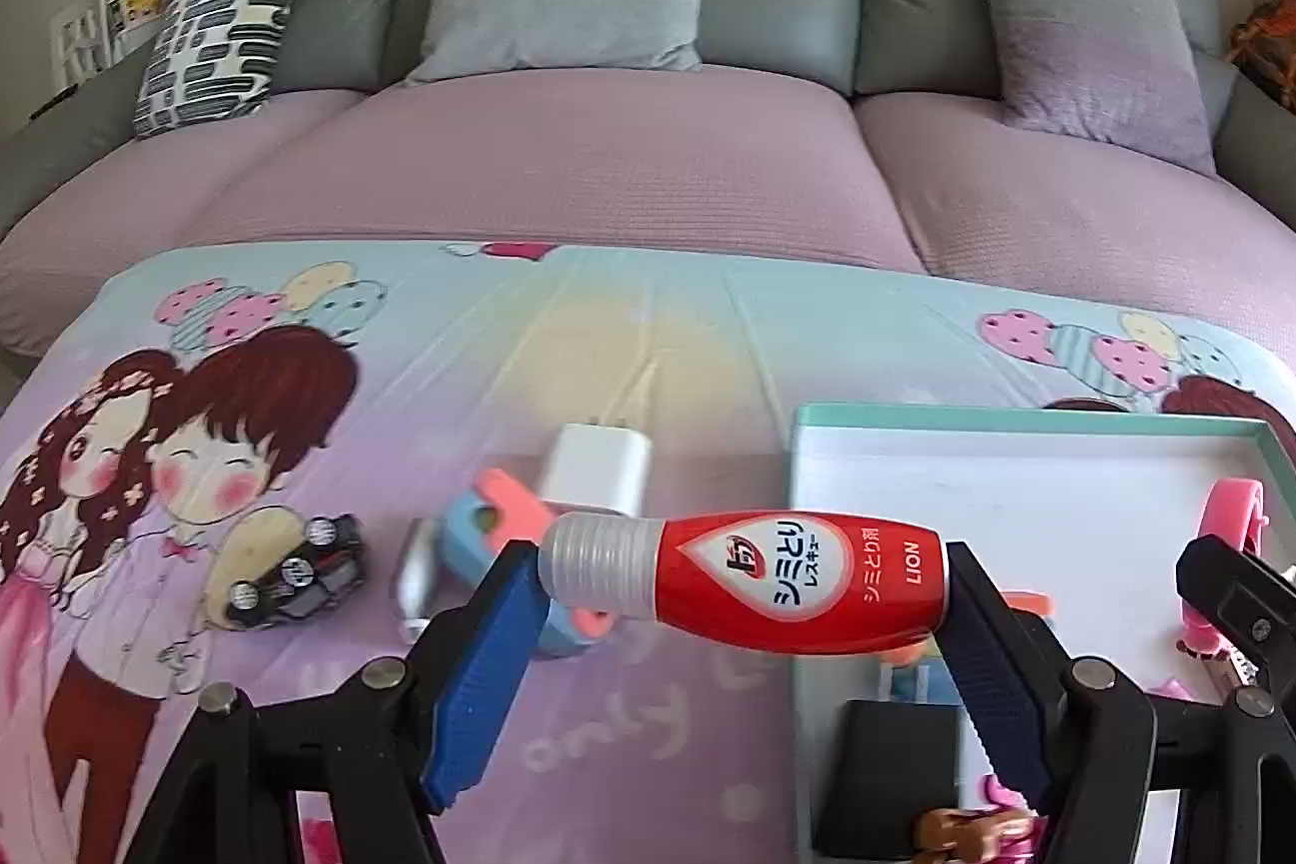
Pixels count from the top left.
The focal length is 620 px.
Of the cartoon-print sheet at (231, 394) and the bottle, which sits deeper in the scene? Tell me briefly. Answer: That would be the cartoon-print sheet.
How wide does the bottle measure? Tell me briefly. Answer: The bottle: about 2.4 centimeters.
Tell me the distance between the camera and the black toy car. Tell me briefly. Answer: Around 19.2 centimeters.
